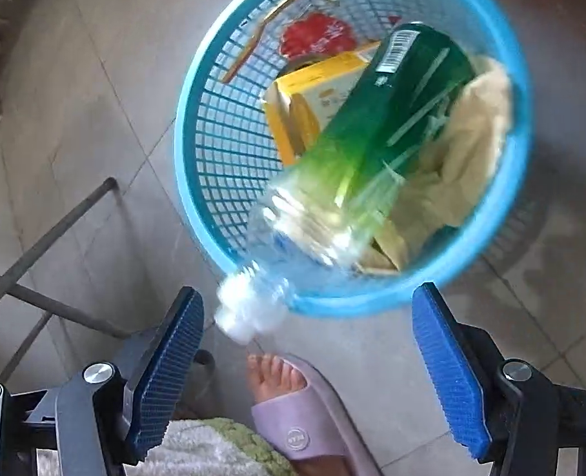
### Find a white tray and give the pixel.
not in the image

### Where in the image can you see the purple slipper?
(x=318, y=436)

